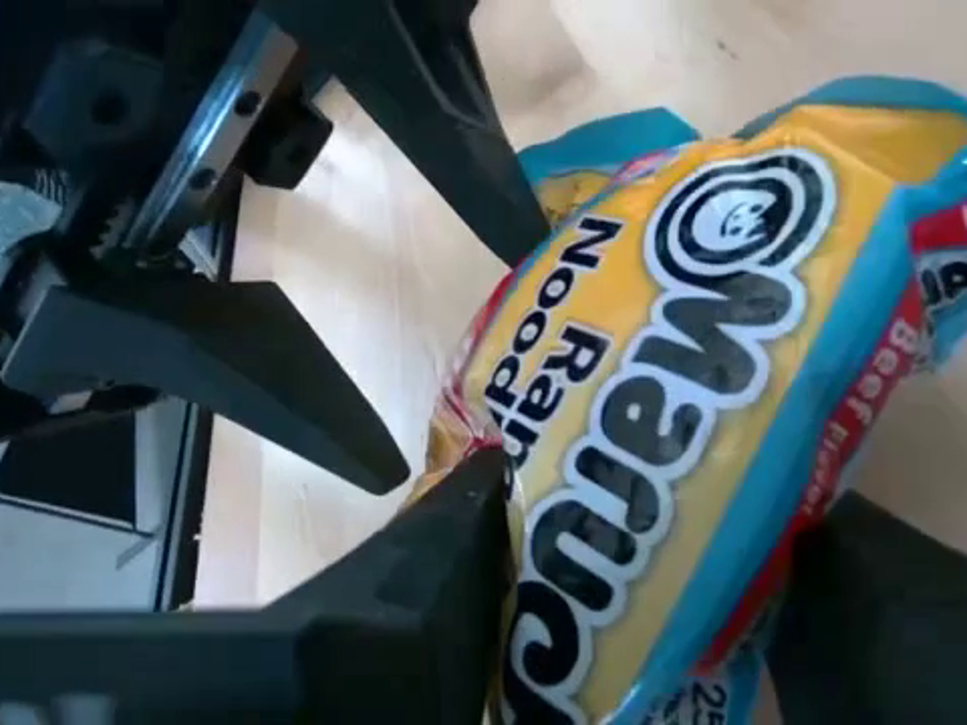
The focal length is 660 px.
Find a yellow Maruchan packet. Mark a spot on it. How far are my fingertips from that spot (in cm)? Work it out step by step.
Where the fingertips would meet: at (614, 476), depth ≈ 10.9 cm
Yellow Maruchan packet: at (772, 264), depth ≈ 7.1 cm
Forward = object depth − fingertip depth = 7.1 − 10.9 = -3.8 cm
Right of the fingertips ≈ 1.3 cm
Down from the fingertips ≈ -2.9 cm
Straight-line distance = √(forward² + right² + down²) = √((-3.8)² + 1.3² + (-2.9)²) = 5.0 cm
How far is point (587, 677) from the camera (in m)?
0.07
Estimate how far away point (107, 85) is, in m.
0.12
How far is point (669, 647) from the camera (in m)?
0.07
